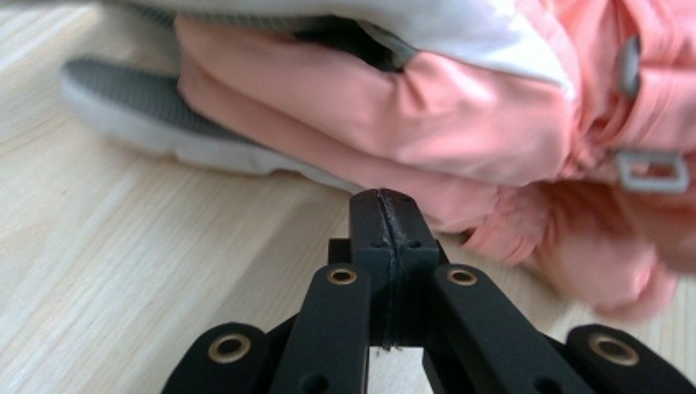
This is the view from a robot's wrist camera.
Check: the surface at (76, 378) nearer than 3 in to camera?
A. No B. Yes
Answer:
A. No
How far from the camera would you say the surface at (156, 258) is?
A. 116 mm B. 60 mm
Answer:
A. 116 mm
